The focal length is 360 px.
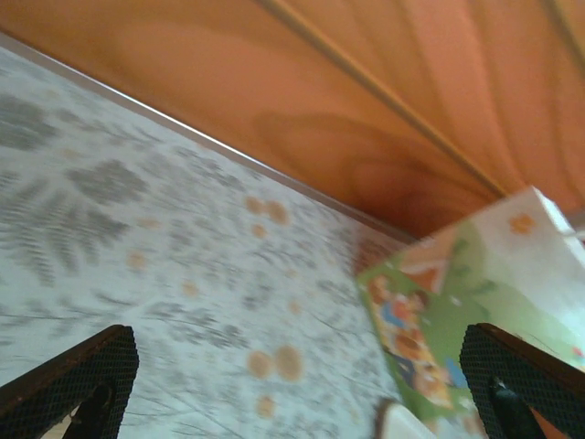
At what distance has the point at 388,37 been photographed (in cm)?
42.9

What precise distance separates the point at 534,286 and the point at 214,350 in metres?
0.325

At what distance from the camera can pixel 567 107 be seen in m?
0.541

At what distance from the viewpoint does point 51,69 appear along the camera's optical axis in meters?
0.375

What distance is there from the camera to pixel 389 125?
0.544m

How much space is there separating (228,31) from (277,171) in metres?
0.229

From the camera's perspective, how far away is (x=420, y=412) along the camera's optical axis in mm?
462

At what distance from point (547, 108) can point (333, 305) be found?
0.444m

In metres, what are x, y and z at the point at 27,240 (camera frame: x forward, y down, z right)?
(0.277, 0.018, -0.209)

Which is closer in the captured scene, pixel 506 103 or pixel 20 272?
pixel 20 272

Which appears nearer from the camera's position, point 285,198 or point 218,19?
point 218,19

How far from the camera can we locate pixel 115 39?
394 mm

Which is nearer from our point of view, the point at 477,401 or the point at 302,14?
the point at 477,401

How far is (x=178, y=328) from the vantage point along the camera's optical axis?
1.061 feet

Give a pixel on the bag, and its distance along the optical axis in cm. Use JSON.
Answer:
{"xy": [457, 293], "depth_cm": 42.1}

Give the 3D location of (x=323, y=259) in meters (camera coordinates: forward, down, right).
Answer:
(0.518, 0.059, 0.044)

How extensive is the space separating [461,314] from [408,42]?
33.5 cm

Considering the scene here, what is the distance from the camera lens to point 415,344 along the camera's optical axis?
0.463m
